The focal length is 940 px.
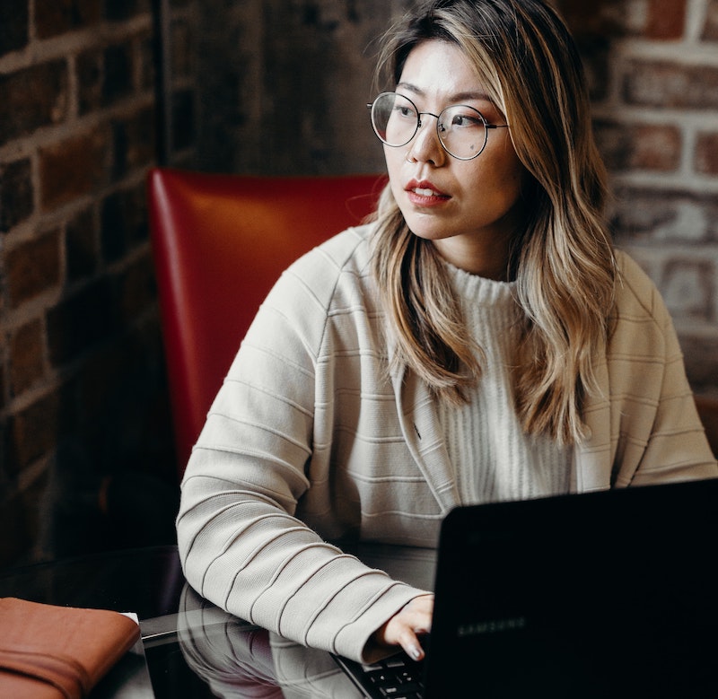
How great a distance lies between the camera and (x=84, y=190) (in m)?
1.49

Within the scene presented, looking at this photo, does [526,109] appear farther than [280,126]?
No

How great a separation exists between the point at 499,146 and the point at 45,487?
0.86m

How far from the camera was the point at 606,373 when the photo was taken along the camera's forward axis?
4.14 feet

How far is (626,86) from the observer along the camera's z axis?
69.6 inches

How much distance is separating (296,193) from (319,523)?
1.70 ft

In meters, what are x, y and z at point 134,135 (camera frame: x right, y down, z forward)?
(-0.40, -0.38, 1.67)

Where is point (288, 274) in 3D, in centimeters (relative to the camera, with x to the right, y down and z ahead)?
(-9, -10, 123)

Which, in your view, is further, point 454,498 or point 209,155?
point 209,155

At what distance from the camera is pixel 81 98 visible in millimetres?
1451

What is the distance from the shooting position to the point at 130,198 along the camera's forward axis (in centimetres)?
167

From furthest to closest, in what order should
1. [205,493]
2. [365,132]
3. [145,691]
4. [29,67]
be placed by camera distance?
[365,132] > [29,67] > [205,493] > [145,691]

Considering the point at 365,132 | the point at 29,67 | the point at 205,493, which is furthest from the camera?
the point at 365,132

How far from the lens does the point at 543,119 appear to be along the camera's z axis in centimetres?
114

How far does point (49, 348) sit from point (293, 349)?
0.46 m

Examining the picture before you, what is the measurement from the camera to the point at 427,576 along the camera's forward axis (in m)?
1.02

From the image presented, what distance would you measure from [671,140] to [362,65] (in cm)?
61

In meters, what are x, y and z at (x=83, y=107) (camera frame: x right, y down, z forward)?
(-0.43, -0.38, 1.46)

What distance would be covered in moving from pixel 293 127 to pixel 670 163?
74 centimetres

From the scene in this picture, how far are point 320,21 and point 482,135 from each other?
829mm

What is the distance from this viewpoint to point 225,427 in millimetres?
1102

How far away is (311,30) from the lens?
5.99 ft

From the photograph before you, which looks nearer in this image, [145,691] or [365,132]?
[145,691]
